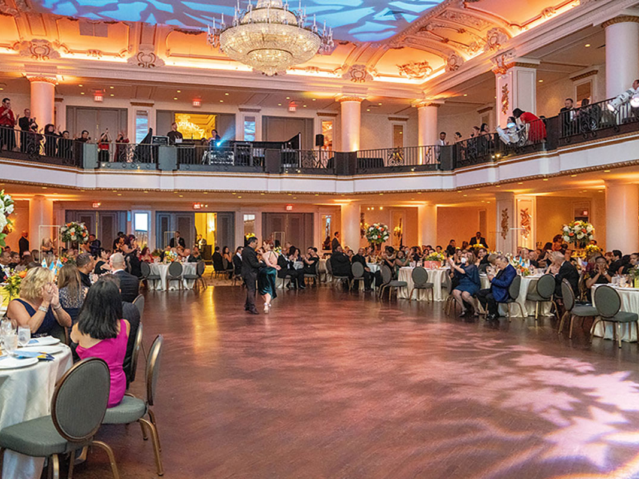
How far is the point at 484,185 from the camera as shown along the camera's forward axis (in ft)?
52.5

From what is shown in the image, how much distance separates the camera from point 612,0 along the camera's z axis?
12606mm

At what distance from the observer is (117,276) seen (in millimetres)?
6519

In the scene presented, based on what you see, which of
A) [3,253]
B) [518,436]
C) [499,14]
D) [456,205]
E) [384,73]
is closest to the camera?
[518,436]

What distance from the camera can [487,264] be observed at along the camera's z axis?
41.1ft

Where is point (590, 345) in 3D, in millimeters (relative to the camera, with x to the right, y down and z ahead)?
(3656, 1437, 7757)

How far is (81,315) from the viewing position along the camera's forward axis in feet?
11.7

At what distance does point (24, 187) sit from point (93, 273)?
6200 millimetres

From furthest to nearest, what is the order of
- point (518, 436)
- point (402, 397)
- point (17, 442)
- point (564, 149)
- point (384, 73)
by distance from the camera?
point (384, 73) > point (564, 149) > point (402, 397) > point (518, 436) > point (17, 442)

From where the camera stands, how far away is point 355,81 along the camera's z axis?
19.5 metres

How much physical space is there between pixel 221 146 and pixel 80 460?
47.8 ft

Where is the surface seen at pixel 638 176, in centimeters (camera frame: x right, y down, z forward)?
(718, -141, 1296)

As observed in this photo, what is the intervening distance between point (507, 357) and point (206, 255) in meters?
17.4

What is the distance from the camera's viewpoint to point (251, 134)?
21.7 m

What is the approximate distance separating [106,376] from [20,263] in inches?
366

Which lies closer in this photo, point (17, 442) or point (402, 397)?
point (17, 442)

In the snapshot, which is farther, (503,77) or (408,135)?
(408,135)

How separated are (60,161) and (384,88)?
10958 mm

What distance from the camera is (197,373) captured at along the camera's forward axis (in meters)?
6.03

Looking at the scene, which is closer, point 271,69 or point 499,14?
point 271,69

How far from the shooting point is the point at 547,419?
467 cm

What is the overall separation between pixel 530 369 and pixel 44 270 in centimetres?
507

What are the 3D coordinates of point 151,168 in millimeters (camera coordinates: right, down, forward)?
(-4964, -2101, 16525)
